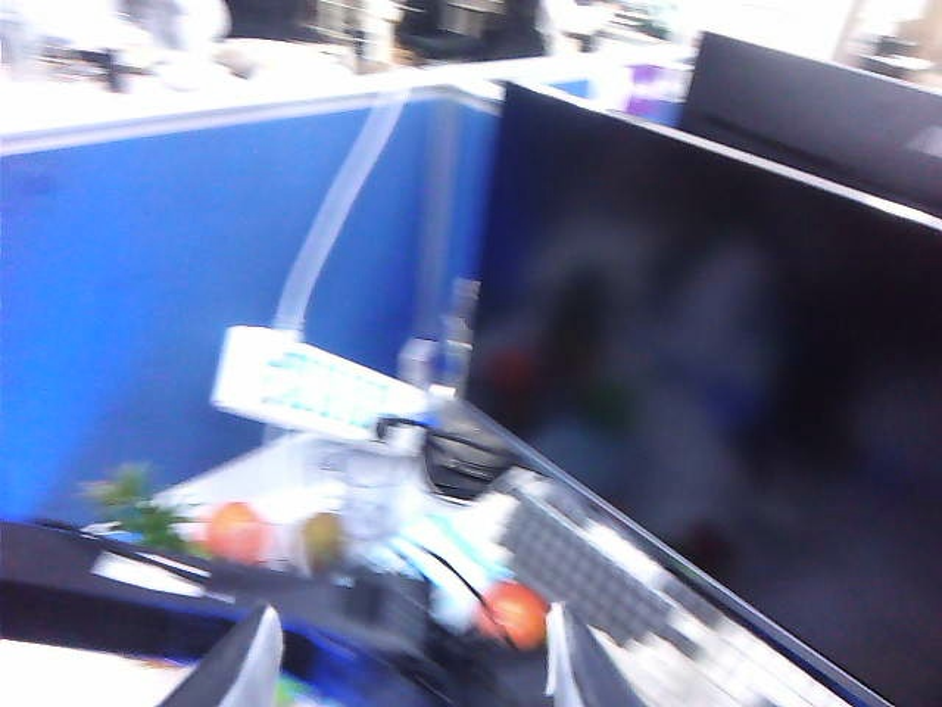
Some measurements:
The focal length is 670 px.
The dark monitor at pixel <708, 327> — left of the gripper or not?
[a] Yes [b] No
Answer: [b]
How far ahead of your fingertips is the dark monitor at pixel <708, 327>, counting only the way the gripper faces?
[a] 38cm [b] 62cm
Answer: [a]
